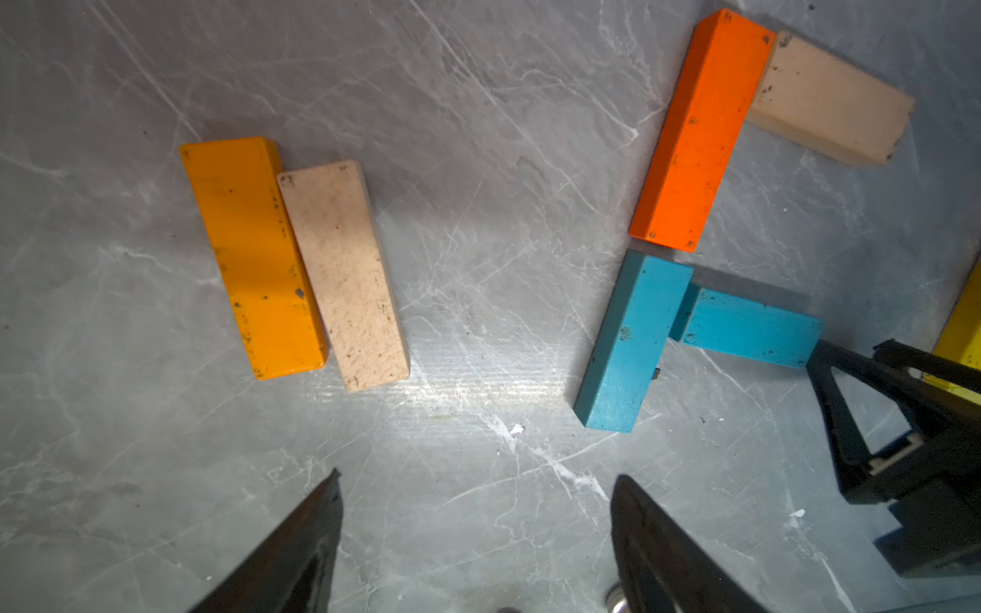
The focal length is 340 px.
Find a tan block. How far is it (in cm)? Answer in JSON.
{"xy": [343, 277], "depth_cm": 14.0}
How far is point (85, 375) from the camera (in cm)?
14.6
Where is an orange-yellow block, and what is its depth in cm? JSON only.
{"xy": [252, 258], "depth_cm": 13.2}
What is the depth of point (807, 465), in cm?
24.7
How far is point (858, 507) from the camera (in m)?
0.27
